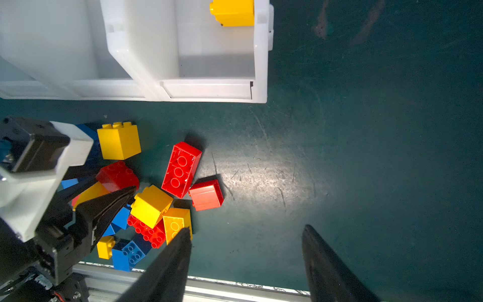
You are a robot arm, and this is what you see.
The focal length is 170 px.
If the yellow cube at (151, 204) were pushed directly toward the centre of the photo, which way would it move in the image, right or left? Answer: right
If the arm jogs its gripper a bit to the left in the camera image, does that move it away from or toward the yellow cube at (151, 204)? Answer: toward
